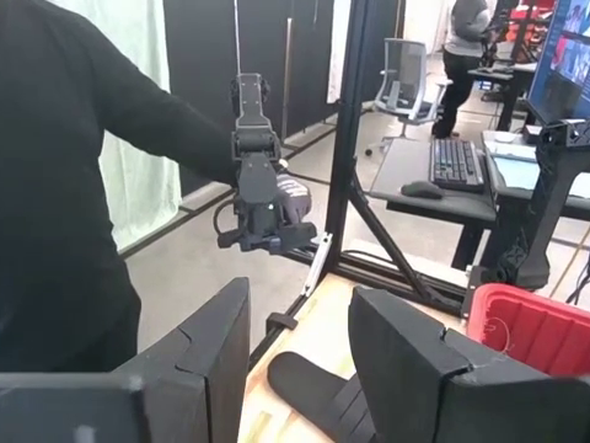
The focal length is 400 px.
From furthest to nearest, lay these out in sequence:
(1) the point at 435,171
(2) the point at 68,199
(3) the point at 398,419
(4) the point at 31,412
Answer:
(1) the point at 435,171, (2) the point at 68,199, (3) the point at 398,419, (4) the point at 31,412

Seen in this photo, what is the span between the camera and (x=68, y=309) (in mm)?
562

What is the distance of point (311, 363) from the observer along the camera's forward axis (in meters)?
0.698

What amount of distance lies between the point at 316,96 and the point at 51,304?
4.477 meters

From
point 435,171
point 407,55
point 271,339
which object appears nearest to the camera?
point 271,339

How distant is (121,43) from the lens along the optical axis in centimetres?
215.1

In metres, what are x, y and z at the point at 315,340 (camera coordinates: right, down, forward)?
(0.037, 0.229, 0.778)

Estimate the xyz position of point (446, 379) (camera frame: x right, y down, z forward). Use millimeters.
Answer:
(22, 23, 61)

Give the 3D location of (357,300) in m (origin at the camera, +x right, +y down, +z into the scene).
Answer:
(0.015, 0.019, 0.097)

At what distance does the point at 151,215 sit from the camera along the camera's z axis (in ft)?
8.994

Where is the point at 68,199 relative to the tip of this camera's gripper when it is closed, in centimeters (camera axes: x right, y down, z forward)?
(-30.6, -4.8, 40.2)

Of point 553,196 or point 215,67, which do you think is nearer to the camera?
point 553,196

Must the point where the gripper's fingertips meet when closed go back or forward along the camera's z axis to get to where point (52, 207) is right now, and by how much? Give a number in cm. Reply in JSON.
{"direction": "forward", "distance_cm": 38.0}

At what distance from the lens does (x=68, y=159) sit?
0.495m

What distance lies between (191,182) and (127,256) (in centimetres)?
92.7

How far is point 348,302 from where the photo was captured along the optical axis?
886mm

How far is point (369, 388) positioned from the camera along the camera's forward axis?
9.0 cm

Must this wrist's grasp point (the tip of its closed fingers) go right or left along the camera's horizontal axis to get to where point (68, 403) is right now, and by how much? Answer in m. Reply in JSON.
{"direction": "left", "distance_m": 0.021}

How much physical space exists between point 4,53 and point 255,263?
2.099 metres

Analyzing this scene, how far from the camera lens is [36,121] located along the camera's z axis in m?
0.444

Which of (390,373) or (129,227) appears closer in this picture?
(390,373)

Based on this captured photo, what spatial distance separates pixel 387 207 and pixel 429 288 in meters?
0.386

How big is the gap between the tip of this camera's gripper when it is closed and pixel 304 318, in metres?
0.744

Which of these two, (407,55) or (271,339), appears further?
(407,55)

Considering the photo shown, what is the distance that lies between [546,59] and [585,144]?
2.976 ft

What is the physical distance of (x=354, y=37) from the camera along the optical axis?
28.49 inches

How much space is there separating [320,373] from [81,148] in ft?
1.680
